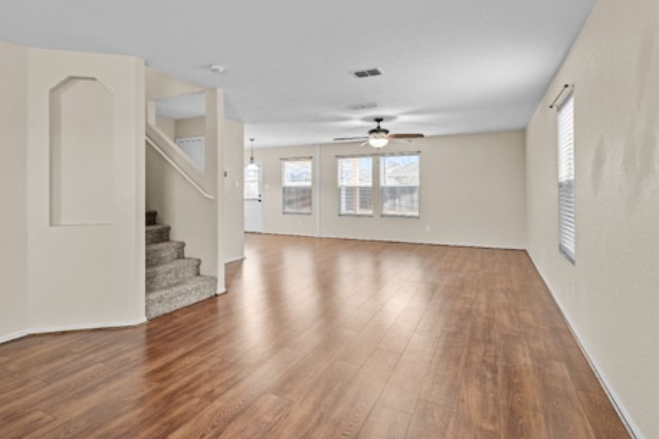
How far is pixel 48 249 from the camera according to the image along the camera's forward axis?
3090mm

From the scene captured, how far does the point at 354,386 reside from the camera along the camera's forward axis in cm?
258

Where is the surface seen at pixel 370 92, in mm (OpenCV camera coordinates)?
(484, -1593, 4734)

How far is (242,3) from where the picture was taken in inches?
91.5

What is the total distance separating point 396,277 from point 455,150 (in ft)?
13.6

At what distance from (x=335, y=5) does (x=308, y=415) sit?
2.51 metres

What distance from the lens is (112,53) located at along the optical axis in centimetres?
311

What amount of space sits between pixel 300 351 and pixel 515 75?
3.55 meters

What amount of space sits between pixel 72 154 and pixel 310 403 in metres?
2.88

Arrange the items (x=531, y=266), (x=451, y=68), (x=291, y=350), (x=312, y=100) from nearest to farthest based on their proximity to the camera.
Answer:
(x=291, y=350), (x=451, y=68), (x=312, y=100), (x=531, y=266)

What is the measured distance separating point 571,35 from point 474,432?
294 cm

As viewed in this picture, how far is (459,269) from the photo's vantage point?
6.28 m

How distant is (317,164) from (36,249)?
7.32 metres

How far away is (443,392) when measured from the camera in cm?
257

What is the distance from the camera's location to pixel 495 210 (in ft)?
27.6

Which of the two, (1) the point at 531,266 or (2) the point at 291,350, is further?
(1) the point at 531,266

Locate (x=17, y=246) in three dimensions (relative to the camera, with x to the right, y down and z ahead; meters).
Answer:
(-2.66, 0.24, 2.96)

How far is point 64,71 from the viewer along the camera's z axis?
3010mm

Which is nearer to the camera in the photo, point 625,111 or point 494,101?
point 625,111

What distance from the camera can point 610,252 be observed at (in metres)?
2.50

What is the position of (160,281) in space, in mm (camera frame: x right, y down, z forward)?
(-1901, 684, 4110)

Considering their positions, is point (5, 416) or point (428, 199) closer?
point (5, 416)

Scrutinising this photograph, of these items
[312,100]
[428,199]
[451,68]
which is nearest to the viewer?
[451,68]
